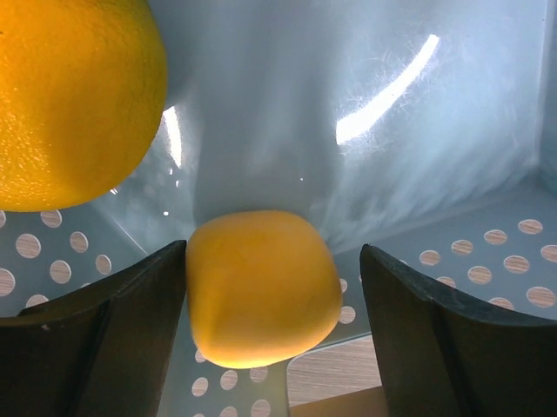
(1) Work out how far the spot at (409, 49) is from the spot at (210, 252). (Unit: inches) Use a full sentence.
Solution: Between the spot at (409, 49) and the spot at (210, 252), the distance is 4.0 inches.
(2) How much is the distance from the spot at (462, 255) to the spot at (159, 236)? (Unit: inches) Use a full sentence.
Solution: In the real scene, the spot at (462, 255) and the spot at (159, 236) are separated by 5.8 inches, point to point.
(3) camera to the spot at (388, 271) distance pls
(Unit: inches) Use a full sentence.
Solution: The distance between the lens and the spot at (388, 271) is 4.4 inches.
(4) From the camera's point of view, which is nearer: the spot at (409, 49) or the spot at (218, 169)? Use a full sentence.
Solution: Out of the spot at (409, 49) and the spot at (218, 169), closest to the camera is the spot at (409, 49).
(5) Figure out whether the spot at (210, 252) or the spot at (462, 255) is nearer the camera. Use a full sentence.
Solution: Checking the spot at (462, 255) against the spot at (210, 252), the one with less depth is the spot at (210, 252).
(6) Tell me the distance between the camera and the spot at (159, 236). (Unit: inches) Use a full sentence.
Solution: The estimated depth of the spot at (159, 236) from the camera is 6.7 inches.
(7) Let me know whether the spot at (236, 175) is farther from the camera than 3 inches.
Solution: Yes.
